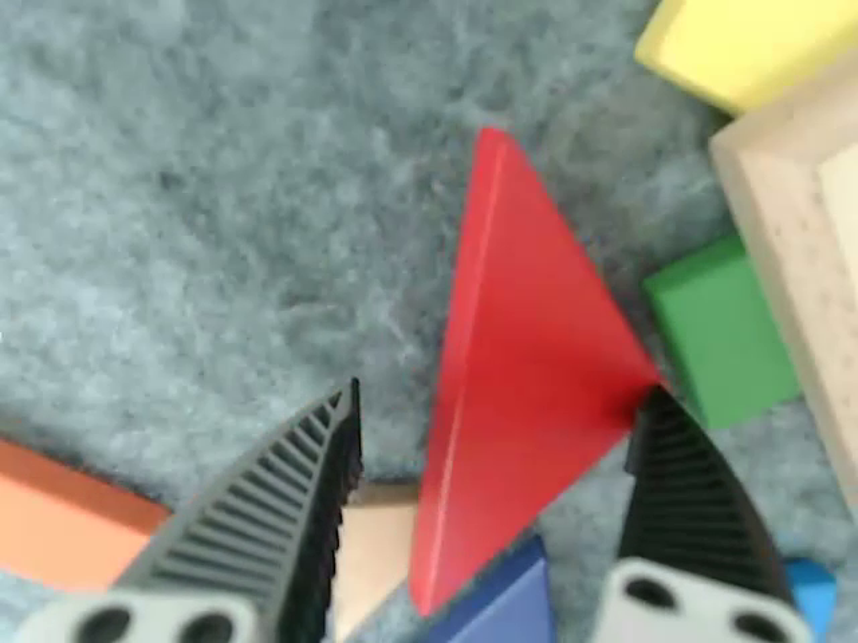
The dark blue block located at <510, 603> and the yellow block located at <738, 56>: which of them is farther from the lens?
the dark blue block
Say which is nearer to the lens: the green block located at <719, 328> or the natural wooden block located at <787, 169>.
the natural wooden block
